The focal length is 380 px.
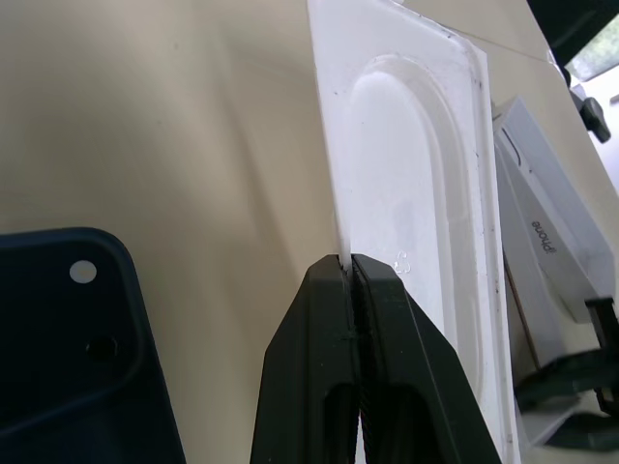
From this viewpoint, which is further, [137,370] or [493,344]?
[493,344]

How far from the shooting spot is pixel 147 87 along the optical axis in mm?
151

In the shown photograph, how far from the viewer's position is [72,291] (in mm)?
108

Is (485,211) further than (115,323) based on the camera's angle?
Yes

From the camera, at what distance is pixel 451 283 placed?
0.16 meters

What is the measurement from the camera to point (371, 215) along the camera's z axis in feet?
0.43

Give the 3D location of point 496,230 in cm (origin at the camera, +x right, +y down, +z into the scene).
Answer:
(8.0, -0.2, 16.3)

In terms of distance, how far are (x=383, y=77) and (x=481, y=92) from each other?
0.06 m

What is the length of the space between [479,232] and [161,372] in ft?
0.43

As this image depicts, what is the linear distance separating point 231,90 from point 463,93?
103mm

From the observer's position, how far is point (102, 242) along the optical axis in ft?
0.38

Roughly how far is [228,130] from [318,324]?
0.406ft

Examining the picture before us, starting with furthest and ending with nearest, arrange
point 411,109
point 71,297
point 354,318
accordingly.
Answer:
point 411,109 → point 71,297 → point 354,318

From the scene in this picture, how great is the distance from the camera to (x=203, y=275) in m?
0.14

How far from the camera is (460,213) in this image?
6.13 inches

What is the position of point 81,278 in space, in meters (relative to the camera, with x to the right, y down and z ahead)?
(-0.067, 0.013, 0.110)

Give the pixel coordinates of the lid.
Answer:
(551,237)

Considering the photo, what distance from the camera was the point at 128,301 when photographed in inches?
4.54
